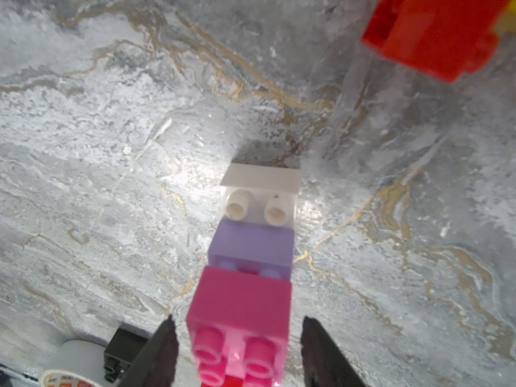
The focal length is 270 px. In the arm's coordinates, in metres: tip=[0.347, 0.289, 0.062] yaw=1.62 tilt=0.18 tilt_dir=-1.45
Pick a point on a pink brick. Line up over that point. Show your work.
Pink brick: at (243, 313)
Going straight down, the gripper lands at: (244, 336)
Error right in the picture ≈ 0.001 m
Error up in the picture ≈ 0.018 m
Picture right, in the arm's axes = (cos(yaw), sin(yaw)) = (cos(1.62), sin(1.62)) = (-0.049, 0.999)
Picture up, in the arm's axes = (-sin(yaw), cos(yaw)) = (-0.999, -0.049)
Move = error right × picture right + error up × picture up = 0.001 × (-0.049, 0.999) + 0.018 × (-0.999, -0.049) = (-0.018, 0.000) m
New position = tip + move = (0.347, 0.289) + (-0.018, 0.000) = (0.329, 0.289) m
Length of the move = √((-0.018)² + 0.000²) = 0.018 m
Lined up already (within 0.02 m)? 0.018 < 0.02, so yes
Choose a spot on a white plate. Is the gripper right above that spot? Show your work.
White plate: at (260, 195)
Going straight down, the gripper lands at: (244, 336)
Error right in the picture ≈ 0.001 m
Error up in the picture ≈ 0.035 m
Picture right, in the arm's axes = (cos(yaw), sin(yaw)) = (cos(1.62), sin(1.62)) = (-0.049, 0.999)
Picture up, in the arm's axes = (-sin(yaw), cos(yaw)) = (-0.999, -0.049)
Move = error right × picture right + error up × picture up = 0.001 × (-0.049, 0.999) + 0.035 × (-0.999, -0.049) = (-0.035, -0.001) m
New position = tip + move = (0.347, 0.289) + (-0.035, -0.001) = (0.312, 0.288) m
Length of the move = √((-0.035)² + (-0.001)²) = 0.035 m
Lined up (within 0.02 m)? 0.035 ≥ 0.02, so no
